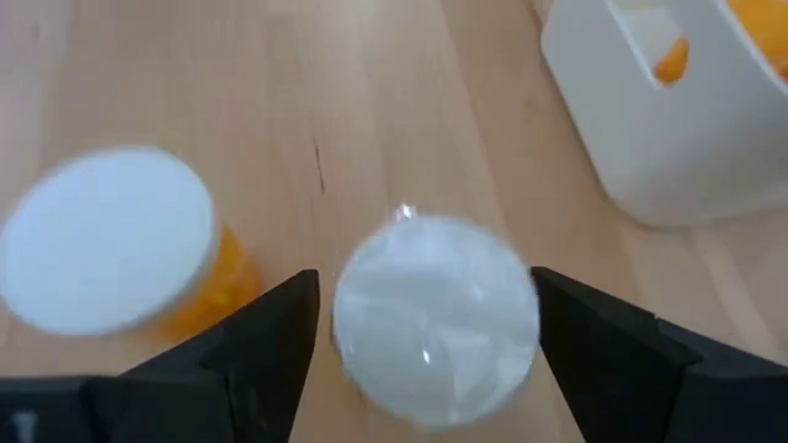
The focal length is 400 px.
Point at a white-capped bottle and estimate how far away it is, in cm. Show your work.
Pixel: (438, 321)
Endpoints: (342, 273), (530, 367)
Size in pixels = sqrt((530 - 342)^2 + (367 - 273)^2) = 210 px
Actual size ≈ 4.5 cm
Depth = focal length * actual size / size in pixels = 400 * 4.5 / 210 = 8.6 cm
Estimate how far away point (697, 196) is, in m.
0.146
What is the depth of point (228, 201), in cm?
16.0
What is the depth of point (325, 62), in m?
0.192
